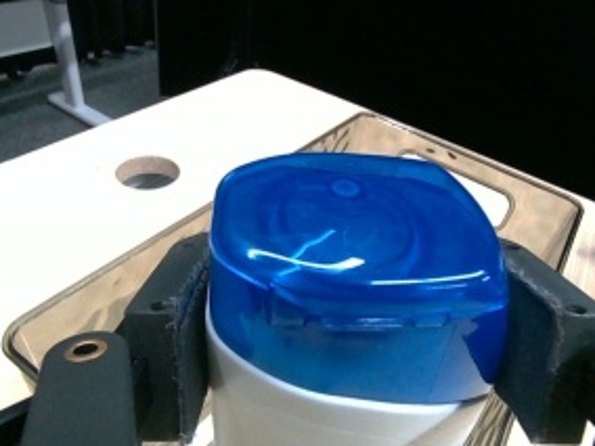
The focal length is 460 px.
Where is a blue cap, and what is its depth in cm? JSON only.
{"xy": [357, 302], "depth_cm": 6.7}
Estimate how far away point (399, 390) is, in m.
0.07
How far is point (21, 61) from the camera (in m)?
1.82
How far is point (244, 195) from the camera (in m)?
0.08
